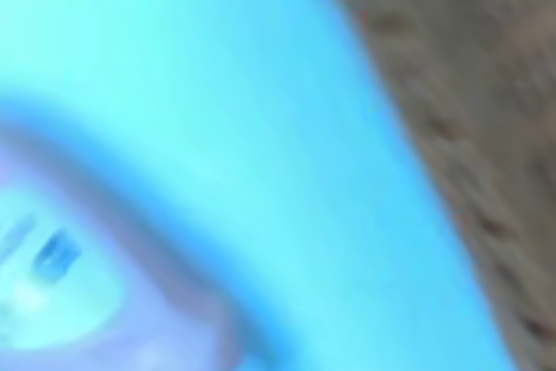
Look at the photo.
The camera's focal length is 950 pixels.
> In the approach direction, what's the distance between the fingertips and the pink bottle near x=19, y=284? Use meters. Leave out the unit.
0.10
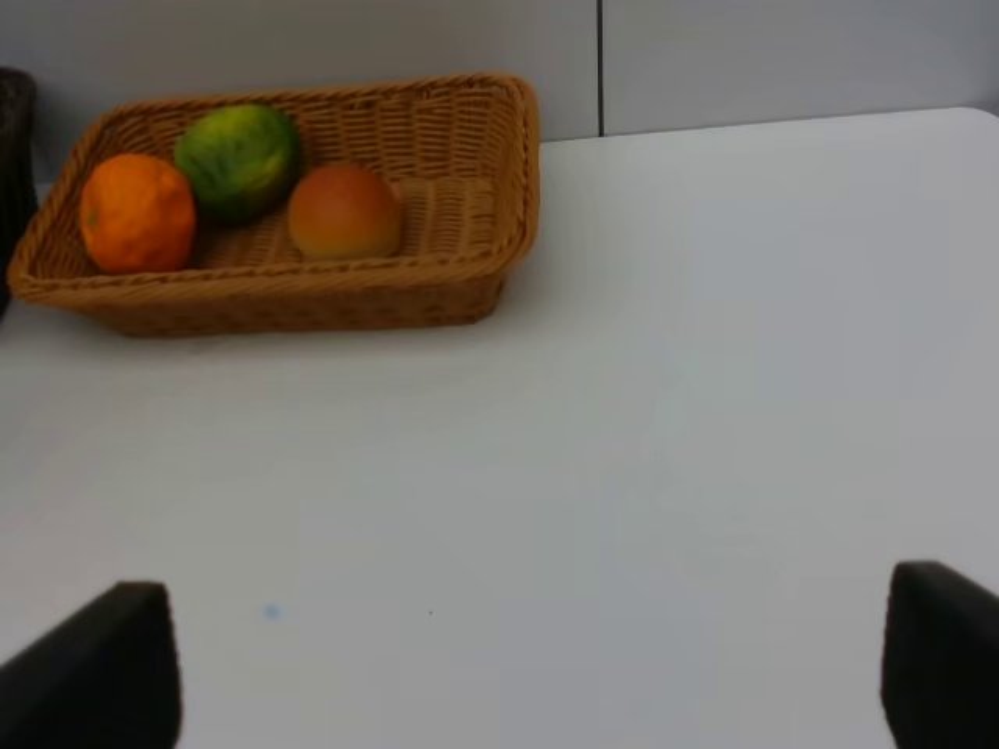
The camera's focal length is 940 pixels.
> In the approach direction, what's the distance between the fingertips and the tan basket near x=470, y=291? Use meters. Leave out the unit.
0.40
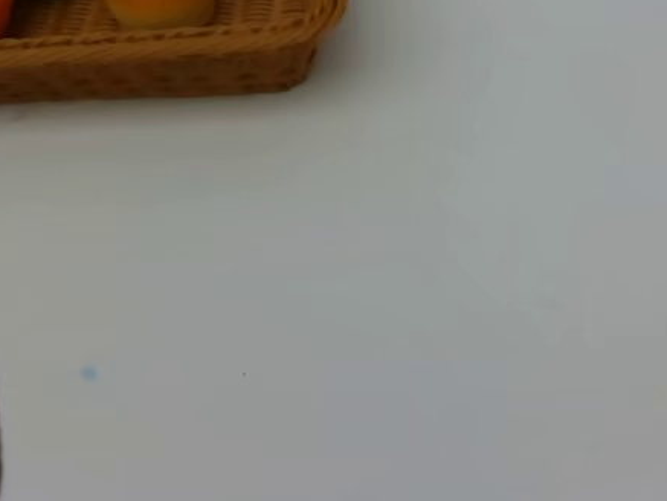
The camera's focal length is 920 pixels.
> In the approach direction, what's the distance between the fingertips and the tan basket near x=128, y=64? Use meters. Leave out the unit.
0.39
